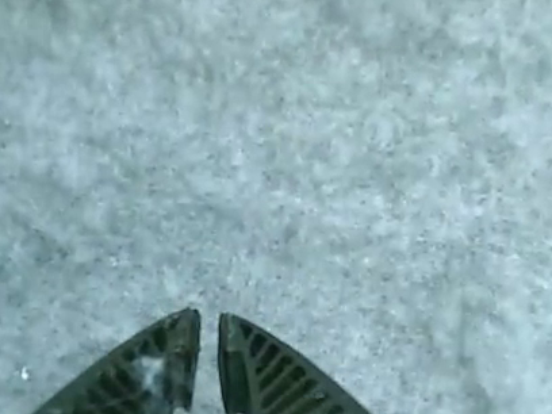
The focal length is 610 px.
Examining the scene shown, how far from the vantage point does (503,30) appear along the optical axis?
0.150m

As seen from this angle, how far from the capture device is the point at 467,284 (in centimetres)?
14.3

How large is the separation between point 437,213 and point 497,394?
0.044 meters

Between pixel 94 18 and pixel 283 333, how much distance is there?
79mm

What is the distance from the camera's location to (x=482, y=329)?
143 mm

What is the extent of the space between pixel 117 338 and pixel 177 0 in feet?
0.244

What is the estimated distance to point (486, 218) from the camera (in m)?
0.145

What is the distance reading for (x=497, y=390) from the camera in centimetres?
14.3

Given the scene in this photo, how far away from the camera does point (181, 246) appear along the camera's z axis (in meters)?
0.130

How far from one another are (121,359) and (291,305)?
43 mm

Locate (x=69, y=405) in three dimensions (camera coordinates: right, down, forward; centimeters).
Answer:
(-3.1, 3.0, 9.2)

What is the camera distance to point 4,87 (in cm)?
12.5

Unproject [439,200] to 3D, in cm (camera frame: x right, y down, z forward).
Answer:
(3.8, -0.1, 14.3)

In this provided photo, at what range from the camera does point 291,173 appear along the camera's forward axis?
13.7 cm

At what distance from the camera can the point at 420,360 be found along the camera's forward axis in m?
0.140

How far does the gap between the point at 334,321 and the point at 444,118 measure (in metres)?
0.054

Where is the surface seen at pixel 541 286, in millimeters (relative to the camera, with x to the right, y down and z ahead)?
(63, 19, 147)

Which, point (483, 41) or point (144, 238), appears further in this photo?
point (483, 41)

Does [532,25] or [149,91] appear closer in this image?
[149,91]

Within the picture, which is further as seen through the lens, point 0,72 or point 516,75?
point 516,75
